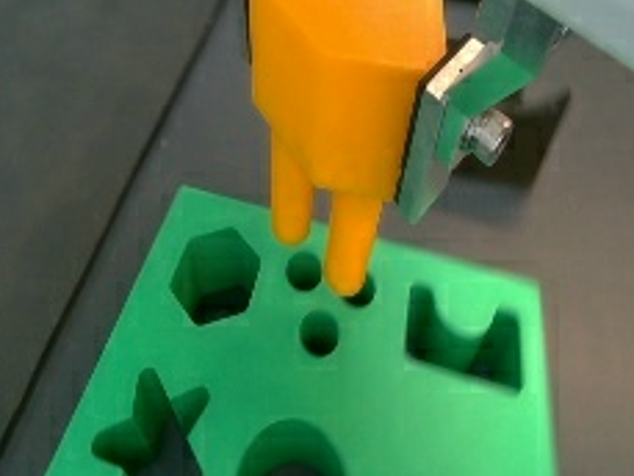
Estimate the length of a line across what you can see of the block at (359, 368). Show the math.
Physical size ~ 23.4 cm
Endpoints: (98, 368), (544, 368)
Size in pixels = 544 - 98 = 446 px
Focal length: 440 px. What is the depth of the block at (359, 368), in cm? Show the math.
Distance = focal length * physical size / size in pixels = 440 * 23.4 / 446 = 23.1 cm
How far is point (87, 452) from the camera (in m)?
0.204
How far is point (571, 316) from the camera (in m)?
0.299
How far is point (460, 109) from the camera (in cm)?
10.5
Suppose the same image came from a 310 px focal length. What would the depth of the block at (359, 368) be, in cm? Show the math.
Distance = focal length * physical size / size in pixels = 310 * 23.4 / 446 = 16.3 cm
